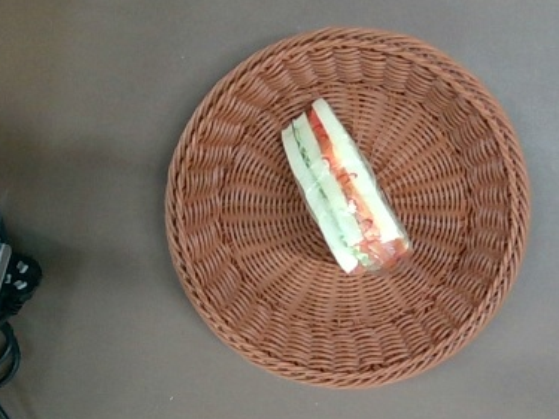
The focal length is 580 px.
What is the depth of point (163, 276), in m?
0.54
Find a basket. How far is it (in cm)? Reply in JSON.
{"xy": [237, 267], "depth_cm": 52.0}
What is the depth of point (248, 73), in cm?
46.1
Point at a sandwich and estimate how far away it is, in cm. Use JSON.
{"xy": [343, 187], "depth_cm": 45.3}
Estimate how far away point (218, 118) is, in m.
0.47
